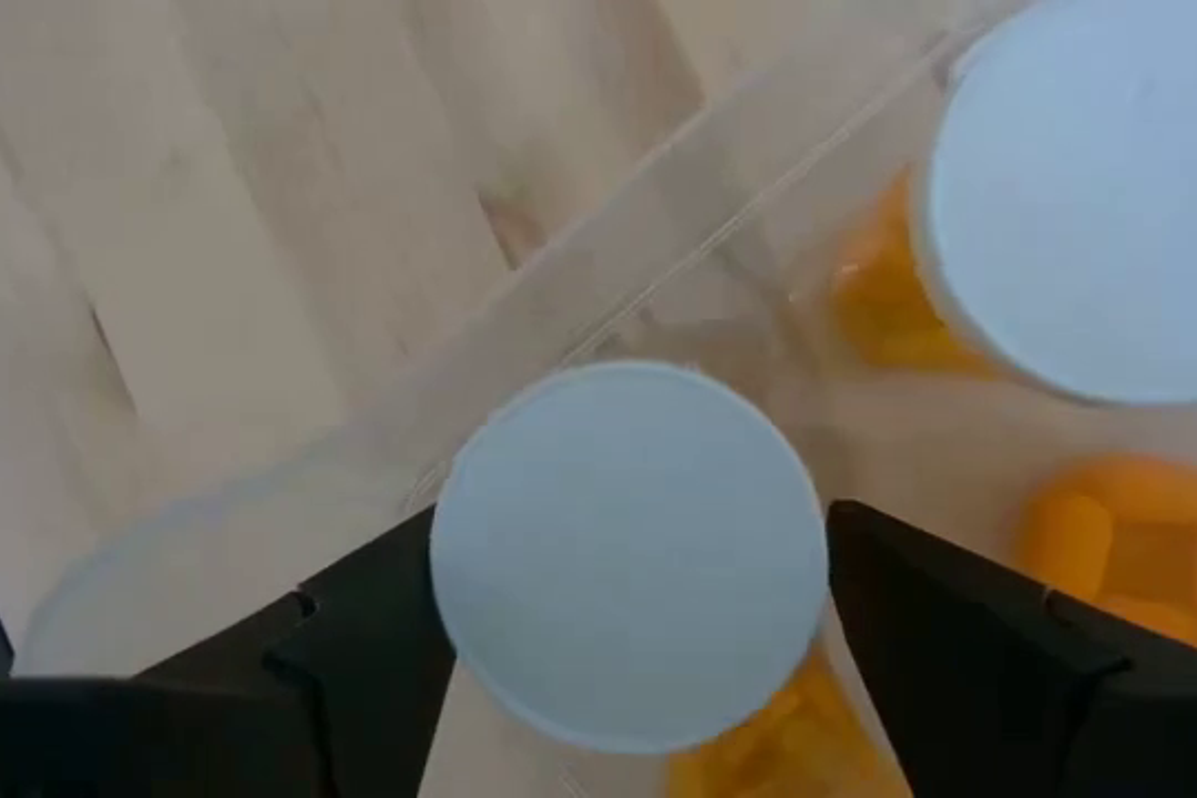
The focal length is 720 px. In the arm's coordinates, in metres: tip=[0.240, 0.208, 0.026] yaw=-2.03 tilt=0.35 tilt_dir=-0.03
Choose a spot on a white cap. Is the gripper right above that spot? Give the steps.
White cap: at (630, 533)
Spot straight below the gripper: (660, 524)
Error right in the picture ≈ -0.002 m
Error up in the picture ≈ 0.004 m
Picture right, in the arm's axes = (cos(yaw), sin(yaw)) = (cos(-2.03), sin(-2.03)) = (-0.443, -0.896)
Picture up, in the arm's axes = (-sin(yaw), cos(yaw)) = (0.896, -0.443)
Move = error right · picture right + error up · picture up = -0.002 · (-0.443, -0.896) + 0.004 · (0.896, -0.443) = (0.004, 0.000) m
Target = tip + move = (0.240, 0.208) + (0.004, 0.000) = (0.244, 0.208) m
Length of the move = √(0.004² + 0.000²) = 0.004 m
Lined up (within 0.02 m)? 0.004 < 0.02, so yes
